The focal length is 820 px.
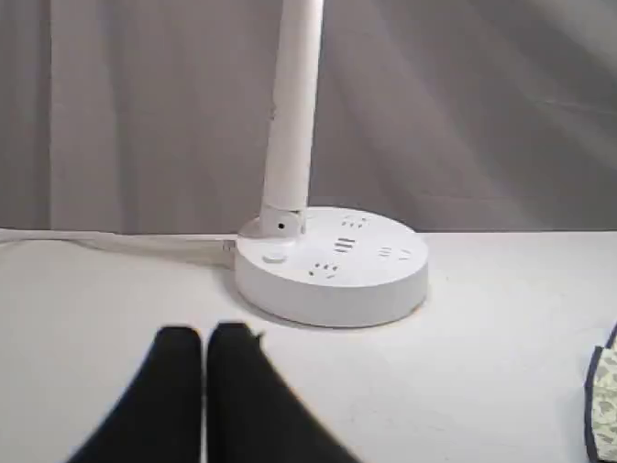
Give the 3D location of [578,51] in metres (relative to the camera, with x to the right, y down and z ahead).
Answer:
(0.475, -0.322, 1.545)

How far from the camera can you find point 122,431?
84 millimetres

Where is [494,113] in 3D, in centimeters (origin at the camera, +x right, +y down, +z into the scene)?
(33.3, -21.6, 155.5)

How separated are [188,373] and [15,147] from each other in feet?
4.542

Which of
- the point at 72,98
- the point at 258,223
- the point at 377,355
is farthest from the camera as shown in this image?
the point at 72,98

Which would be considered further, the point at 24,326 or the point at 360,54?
the point at 360,54

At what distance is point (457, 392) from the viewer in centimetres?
52.3

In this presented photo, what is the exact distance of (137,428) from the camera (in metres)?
0.085

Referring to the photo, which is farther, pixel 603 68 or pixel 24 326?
pixel 603 68

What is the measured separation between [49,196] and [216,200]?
0.297 m

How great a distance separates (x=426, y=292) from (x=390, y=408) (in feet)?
0.494

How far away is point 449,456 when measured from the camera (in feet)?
1.541

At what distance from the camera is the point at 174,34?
4.434ft

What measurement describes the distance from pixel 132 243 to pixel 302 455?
2.057 ft

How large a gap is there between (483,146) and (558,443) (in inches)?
44.61

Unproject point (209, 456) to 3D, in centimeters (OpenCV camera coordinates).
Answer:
(-1.2, 2.8, 10.4)

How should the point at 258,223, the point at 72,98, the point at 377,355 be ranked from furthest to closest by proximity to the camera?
the point at 72,98
the point at 258,223
the point at 377,355

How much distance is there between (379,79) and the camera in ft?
4.927

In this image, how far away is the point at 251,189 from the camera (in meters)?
1.465

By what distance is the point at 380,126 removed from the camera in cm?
152.6

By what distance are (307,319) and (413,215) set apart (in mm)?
1014

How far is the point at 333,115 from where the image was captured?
4.915 feet

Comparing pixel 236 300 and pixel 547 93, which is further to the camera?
pixel 547 93
